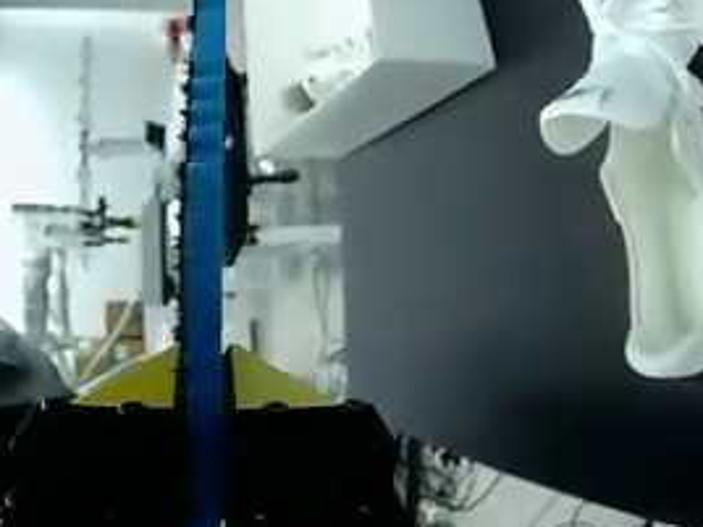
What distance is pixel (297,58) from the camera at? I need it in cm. about 70.0 centimeters
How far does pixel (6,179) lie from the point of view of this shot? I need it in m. about 3.899 meters
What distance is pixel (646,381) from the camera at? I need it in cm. about 38.9 centimeters
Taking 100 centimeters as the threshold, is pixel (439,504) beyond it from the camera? yep
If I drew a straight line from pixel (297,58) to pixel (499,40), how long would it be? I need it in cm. about 30.0 centimeters
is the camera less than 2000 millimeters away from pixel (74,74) nope
